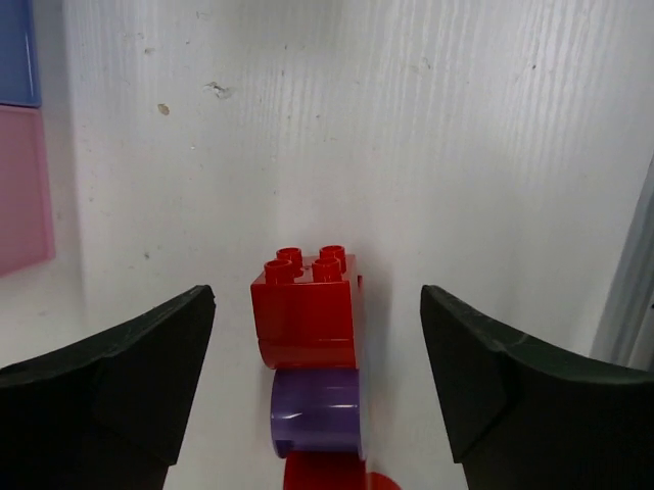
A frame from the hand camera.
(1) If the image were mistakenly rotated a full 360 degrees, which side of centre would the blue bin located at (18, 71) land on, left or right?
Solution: left
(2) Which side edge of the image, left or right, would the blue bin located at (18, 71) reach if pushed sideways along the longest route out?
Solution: right
